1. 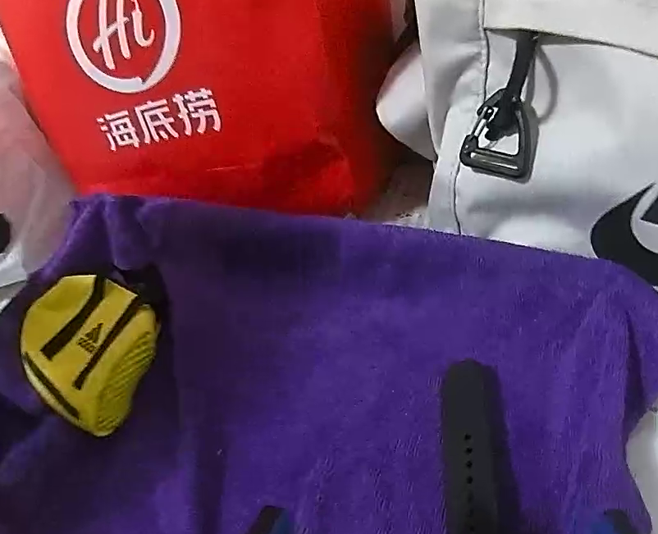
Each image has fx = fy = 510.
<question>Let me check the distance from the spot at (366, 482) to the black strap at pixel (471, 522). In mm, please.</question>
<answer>45</answer>
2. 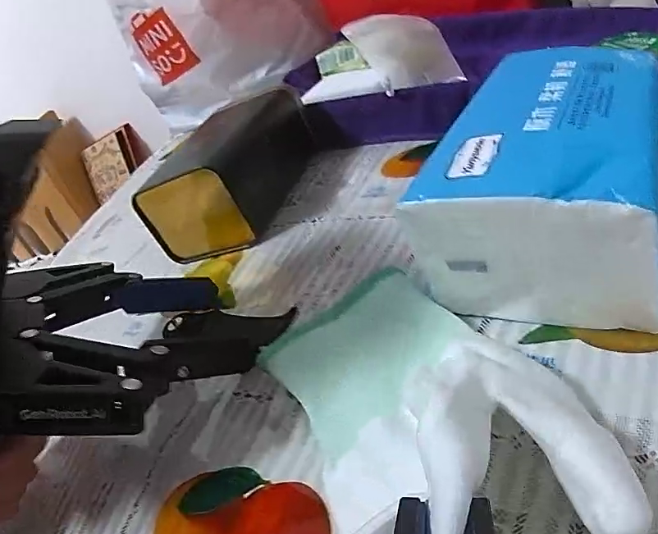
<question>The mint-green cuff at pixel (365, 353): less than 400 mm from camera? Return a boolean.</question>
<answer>True</answer>
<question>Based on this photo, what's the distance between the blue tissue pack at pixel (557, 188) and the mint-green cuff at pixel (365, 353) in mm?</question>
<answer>96</answer>
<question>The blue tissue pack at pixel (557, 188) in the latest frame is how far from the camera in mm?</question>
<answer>141</answer>
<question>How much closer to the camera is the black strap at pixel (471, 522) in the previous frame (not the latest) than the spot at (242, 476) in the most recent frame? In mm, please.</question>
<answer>25</answer>
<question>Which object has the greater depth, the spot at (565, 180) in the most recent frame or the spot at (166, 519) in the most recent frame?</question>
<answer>spot at (166, 519) in the most recent frame</answer>
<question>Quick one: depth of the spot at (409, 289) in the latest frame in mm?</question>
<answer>211</answer>
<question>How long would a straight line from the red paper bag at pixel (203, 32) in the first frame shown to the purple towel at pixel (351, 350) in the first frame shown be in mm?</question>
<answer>182</answer>
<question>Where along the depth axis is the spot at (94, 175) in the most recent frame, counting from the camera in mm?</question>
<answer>1026</answer>
